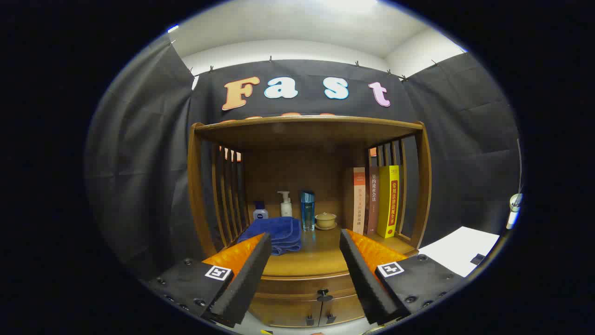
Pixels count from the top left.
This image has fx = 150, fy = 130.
Q1. What is the distance between the camera and the spot at pixel [272, 212], in meters? Round it. Number only.
A1. 0.62

Q2. is the small blue-capped bottle @ [260, 211] closer than 0.3 m to the camera
A2. no

Q3. Camera distance of the wooden cabinet @ [195, 186], in meters? Round it. Number only.
A3. 0.27

Q4. Calculate the distance from the folded blue towel @ [276, 235] to the shelf roof @ [307, 123]. Give it in meters. Round it. Number only.
A4. 0.35

